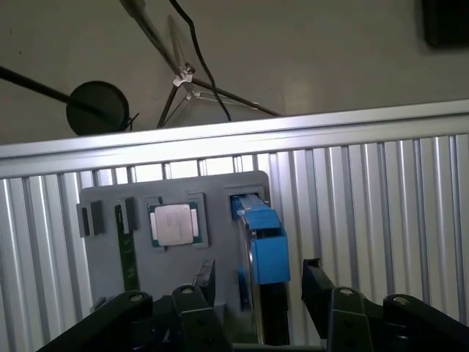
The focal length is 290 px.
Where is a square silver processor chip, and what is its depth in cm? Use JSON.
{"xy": [173, 219], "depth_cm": 30.3}
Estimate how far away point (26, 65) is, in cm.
111.0
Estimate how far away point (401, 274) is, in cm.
32.4
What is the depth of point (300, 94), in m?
1.105
